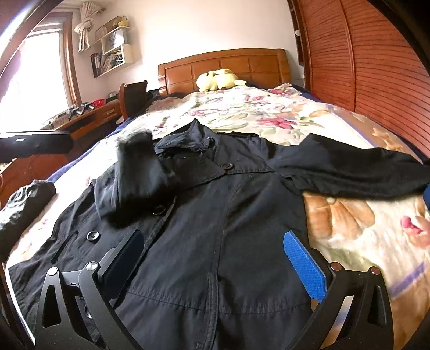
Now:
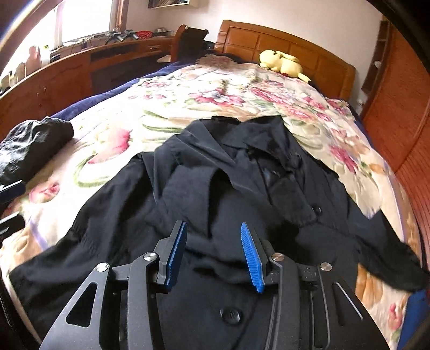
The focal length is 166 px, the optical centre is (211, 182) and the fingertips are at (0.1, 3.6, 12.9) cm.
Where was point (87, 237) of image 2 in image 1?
[59, 233]
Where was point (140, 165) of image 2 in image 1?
[90, 186]
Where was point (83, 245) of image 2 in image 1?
[57, 240]
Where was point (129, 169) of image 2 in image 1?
[85, 191]
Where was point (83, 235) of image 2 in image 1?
[58, 234]
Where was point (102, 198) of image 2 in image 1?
[68, 210]
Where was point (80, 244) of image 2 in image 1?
[56, 240]
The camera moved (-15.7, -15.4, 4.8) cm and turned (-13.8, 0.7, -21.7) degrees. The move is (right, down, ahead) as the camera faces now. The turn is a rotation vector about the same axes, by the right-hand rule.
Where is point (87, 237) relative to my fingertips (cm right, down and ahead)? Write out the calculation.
Match in image 1: (59, 233)
Lens distortion: too large to triangulate
Depth ≈ 17.8 cm
Right of the camera ≈ -17.8 cm
Down from the camera ≈ 7.8 cm
Offset = (right, down, depth) − fingertips = (-17.8, 7.8, 17.8) − (0.1, 3.6, 12.9) = (-17.9, 4.2, 4.9) cm
Would closing now pinch that exact spot? no
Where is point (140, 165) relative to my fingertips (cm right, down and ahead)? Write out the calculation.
Match in image 1: (90, 186)
Lens distortion: too large to triangulate
Depth ≈ 26.7 cm
Right of the camera ≈ -12.2 cm
Down from the camera ≈ -2.9 cm
Offset = (right, down, depth) − fingertips = (-12.2, -2.9, 26.7) − (0.1, 3.6, 12.9) = (-12.3, -6.5, 13.8) cm
Would closing now pinch that exact spot? no
